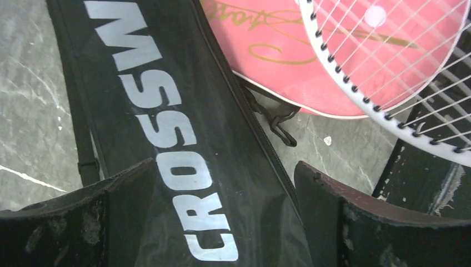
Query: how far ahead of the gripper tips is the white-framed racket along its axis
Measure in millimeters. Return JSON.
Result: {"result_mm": 149}
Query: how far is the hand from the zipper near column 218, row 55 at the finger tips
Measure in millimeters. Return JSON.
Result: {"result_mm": 115}
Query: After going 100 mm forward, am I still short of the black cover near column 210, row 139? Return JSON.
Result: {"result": false}
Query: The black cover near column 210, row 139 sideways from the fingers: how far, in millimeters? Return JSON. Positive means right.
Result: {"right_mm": -19}
